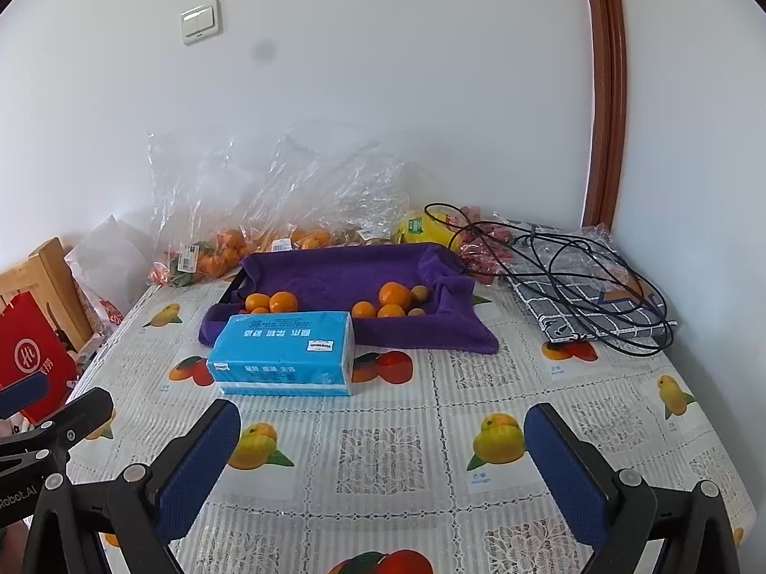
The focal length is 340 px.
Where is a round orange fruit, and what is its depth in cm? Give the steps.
Pixel: (392, 292)
Opposite edges: (379, 291), (412, 299)
Span in pixels = sqrt((412 - 379)^2 + (299 - 291)^2) = 34 px
Real span: about 4.5 cm
Depth = focal length * real span / span in pixels = 340 * 4.5 / 34 = 45.0 cm
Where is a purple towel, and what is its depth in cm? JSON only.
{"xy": [329, 278], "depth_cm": 55.5}
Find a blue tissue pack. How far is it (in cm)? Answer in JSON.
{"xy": [301, 354], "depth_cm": 33.0}
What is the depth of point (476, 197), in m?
0.651
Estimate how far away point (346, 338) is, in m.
0.351
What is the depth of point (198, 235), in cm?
52.6
